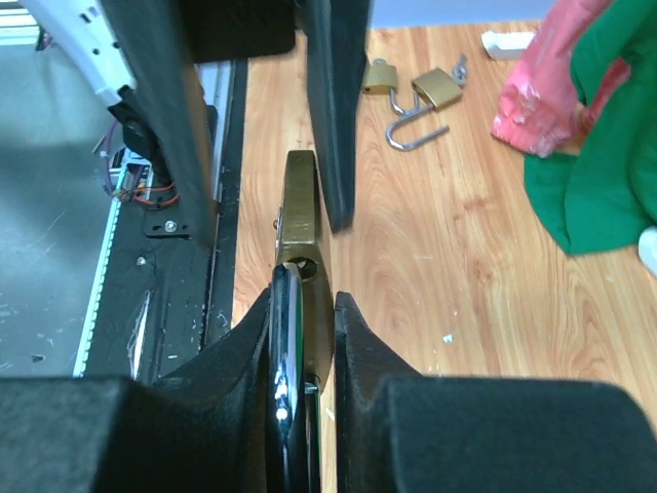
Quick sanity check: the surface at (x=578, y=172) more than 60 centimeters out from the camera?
No.

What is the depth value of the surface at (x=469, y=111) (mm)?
About 586 millimeters.

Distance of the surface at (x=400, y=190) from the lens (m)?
About 0.535 meters.

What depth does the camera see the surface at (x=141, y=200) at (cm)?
About 52.9 centimeters.

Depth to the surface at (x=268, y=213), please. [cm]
About 52.8 centimeters.

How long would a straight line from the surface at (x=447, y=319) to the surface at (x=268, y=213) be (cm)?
About 23.7 centimeters.

